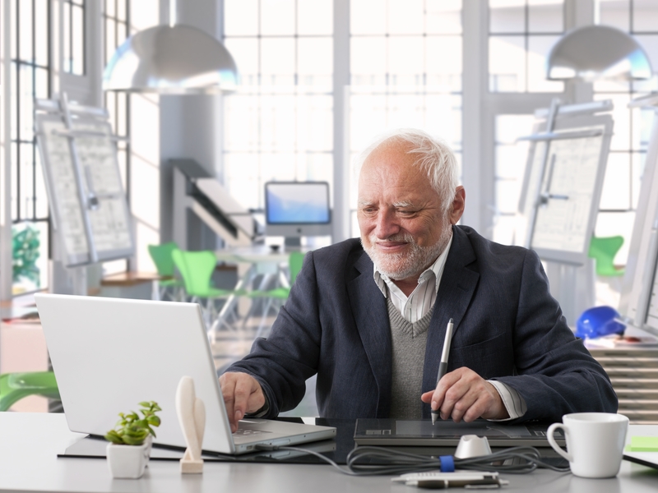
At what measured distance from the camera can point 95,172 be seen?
6.08m

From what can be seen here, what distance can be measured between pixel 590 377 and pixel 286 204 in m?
6.58

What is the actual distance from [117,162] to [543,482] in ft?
18.4

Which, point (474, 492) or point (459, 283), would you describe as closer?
point (474, 492)

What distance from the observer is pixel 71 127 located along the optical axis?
5.66 m

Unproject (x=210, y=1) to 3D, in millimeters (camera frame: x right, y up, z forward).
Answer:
(-1381, 2873, 10008)

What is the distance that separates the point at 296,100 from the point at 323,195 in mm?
2341

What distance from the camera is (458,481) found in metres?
1.21

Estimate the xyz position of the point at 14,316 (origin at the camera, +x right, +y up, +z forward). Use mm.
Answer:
(-1605, -359, 4363)

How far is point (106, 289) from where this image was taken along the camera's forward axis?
25.1 ft

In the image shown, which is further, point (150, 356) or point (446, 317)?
point (446, 317)

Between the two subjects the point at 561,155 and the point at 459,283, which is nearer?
the point at 459,283

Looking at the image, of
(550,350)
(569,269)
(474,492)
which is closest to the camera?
(474,492)

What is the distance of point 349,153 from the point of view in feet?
32.9

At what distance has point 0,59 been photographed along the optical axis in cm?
556

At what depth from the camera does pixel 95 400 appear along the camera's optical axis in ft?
4.76

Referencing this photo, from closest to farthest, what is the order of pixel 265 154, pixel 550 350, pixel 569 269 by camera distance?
pixel 550 350 < pixel 569 269 < pixel 265 154

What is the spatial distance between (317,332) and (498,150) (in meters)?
7.79

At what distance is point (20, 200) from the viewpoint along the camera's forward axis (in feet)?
20.8

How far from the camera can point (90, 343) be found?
1.38 metres

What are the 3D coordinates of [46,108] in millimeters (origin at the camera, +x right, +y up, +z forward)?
(-1812, 889, 5484)

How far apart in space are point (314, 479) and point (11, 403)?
5.98ft

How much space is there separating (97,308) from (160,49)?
390 centimetres
